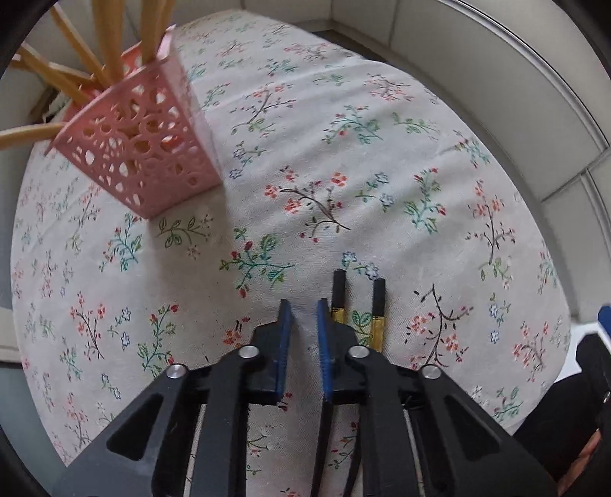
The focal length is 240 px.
the spot at [321, 402] range from camera = 4 inches.
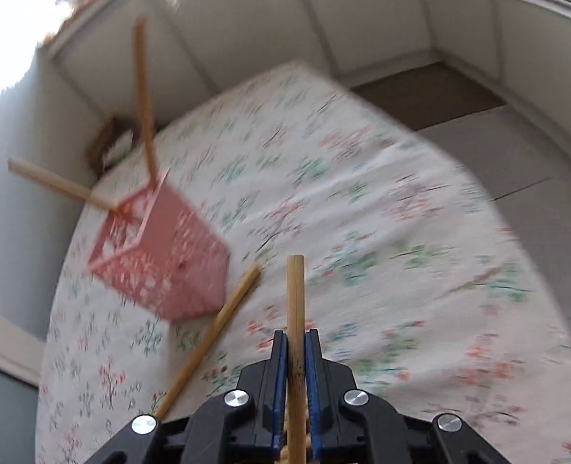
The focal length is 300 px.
the single wooden chopstick located at [295, 296] range from camera = 5 inches.
